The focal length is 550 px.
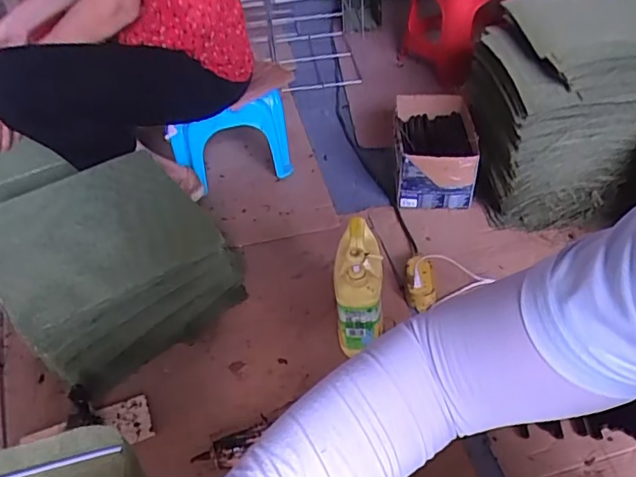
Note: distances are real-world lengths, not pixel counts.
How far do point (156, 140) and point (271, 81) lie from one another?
306 mm

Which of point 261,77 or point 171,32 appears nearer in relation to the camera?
point 171,32

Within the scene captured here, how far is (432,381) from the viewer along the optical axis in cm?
32.0

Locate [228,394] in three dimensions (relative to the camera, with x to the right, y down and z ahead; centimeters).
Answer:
(-15.1, 26.3, 90.4)

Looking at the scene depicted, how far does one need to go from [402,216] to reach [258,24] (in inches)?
41.19

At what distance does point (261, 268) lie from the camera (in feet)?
3.69

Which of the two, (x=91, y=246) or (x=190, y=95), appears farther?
(x=190, y=95)

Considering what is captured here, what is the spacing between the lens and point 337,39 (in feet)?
6.67

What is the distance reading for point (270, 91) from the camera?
1.28 meters

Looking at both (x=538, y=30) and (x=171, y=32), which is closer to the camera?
(x=171, y=32)

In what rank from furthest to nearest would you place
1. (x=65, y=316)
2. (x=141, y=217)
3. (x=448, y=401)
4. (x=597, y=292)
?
1. (x=141, y=217)
2. (x=65, y=316)
3. (x=448, y=401)
4. (x=597, y=292)

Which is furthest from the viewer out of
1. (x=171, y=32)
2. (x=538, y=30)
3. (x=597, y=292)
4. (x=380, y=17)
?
(x=380, y=17)

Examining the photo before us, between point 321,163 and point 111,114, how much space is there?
53.4 cm

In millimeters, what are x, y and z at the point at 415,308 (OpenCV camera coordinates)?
(181, 131, 1000)

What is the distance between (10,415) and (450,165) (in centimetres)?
94.8

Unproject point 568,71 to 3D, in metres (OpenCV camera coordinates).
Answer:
(0.444, -0.293, 0.981)

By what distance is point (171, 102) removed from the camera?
1141 millimetres

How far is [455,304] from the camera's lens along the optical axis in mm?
330

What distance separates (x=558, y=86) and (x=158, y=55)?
0.74m

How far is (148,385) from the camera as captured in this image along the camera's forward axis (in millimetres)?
915

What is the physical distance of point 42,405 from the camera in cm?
91.4

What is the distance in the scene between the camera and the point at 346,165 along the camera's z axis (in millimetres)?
1428

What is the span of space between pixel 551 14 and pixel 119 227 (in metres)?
1.02
